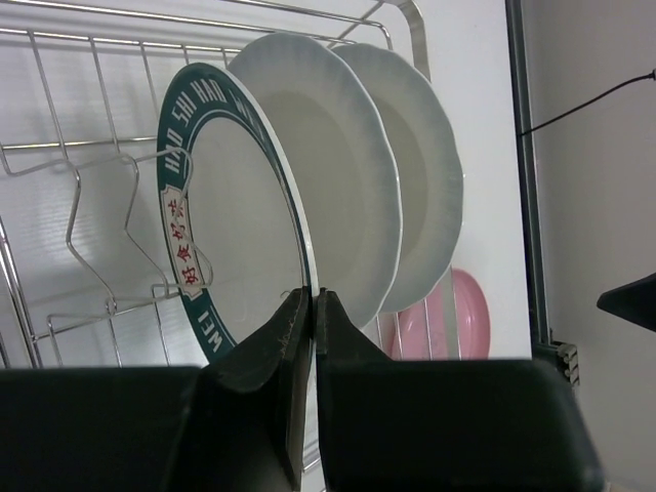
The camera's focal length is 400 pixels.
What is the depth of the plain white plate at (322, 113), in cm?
19.6
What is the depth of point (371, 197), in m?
0.189
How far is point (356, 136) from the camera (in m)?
0.187
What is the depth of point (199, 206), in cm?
23.0
